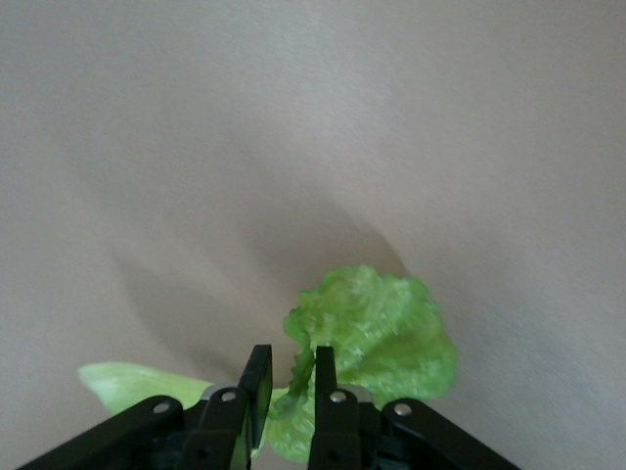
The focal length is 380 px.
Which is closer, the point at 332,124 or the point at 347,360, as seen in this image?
the point at 347,360

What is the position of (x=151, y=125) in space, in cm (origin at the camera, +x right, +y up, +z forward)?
(-9.2, 6.3, 20.9)

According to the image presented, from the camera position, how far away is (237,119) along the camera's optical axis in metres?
0.20

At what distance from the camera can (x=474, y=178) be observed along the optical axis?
187mm

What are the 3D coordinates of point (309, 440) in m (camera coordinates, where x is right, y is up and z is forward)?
(-0.003, -0.090, 0.169)

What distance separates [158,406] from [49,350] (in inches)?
7.13

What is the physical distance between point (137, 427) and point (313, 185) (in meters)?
0.14

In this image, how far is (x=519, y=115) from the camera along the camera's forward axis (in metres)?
0.18

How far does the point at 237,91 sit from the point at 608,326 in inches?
8.80

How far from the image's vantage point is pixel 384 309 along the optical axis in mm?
169

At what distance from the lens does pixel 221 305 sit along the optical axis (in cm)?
21.7

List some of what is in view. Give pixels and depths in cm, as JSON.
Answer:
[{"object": "lettuce", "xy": [377, 328], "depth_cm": 16.9}]

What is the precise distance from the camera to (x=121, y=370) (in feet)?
0.73

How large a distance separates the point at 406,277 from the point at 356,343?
48 millimetres

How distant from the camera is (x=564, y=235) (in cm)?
18.4

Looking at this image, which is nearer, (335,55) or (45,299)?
(335,55)

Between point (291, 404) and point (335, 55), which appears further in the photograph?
point (335, 55)

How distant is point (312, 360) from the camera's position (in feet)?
0.55
